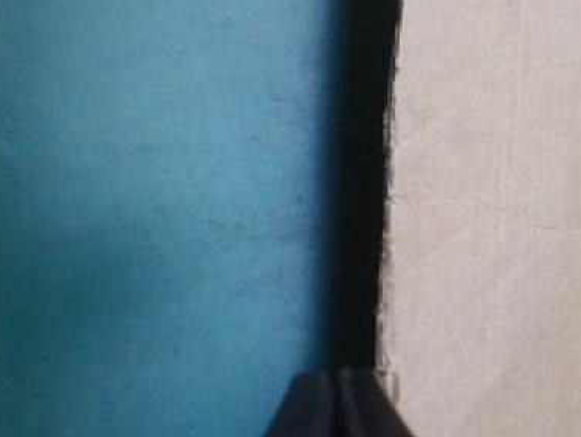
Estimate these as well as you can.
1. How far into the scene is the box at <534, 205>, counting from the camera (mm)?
239 mm
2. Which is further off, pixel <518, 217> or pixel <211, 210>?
pixel <518, 217>
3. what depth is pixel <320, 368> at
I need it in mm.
219 mm
